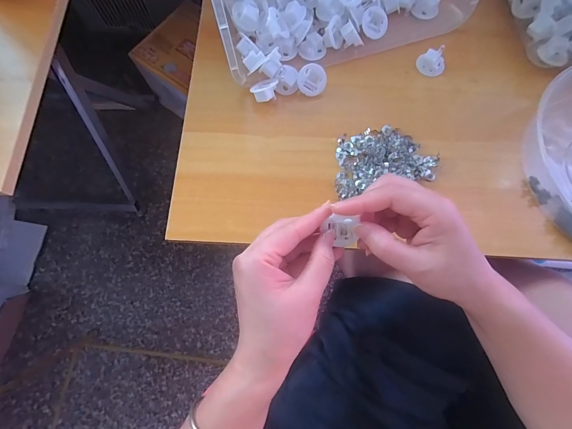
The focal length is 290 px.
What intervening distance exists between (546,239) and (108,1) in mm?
1369

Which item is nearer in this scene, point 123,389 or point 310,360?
point 310,360

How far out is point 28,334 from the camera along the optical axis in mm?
752

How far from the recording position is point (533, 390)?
0.229 meters

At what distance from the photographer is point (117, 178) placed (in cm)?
73.3

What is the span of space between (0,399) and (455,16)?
122.1 cm

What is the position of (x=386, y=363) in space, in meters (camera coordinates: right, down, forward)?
(0.093, 0.138, 0.266)

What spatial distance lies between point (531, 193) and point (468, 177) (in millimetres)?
66

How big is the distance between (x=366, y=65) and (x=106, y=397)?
35.43 inches

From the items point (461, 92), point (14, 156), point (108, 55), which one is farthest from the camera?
point (108, 55)

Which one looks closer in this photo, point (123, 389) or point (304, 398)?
point (304, 398)

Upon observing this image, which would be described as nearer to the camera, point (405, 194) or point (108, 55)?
point (405, 194)

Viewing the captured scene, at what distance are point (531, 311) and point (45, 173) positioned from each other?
1183 millimetres

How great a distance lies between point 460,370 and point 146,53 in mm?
981

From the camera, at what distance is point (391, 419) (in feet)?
0.858

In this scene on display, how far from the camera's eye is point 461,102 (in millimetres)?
342

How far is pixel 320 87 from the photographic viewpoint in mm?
340

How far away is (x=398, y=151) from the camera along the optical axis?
0.311 metres

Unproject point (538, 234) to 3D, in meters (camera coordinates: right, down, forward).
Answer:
(0.265, 0.021, 0.301)

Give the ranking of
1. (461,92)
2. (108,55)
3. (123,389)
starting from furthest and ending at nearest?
(108,55) → (123,389) → (461,92)

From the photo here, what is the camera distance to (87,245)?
2.702ft

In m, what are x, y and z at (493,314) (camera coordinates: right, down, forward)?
(0.152, 0.074, 0.210)

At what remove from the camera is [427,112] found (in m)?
0.337
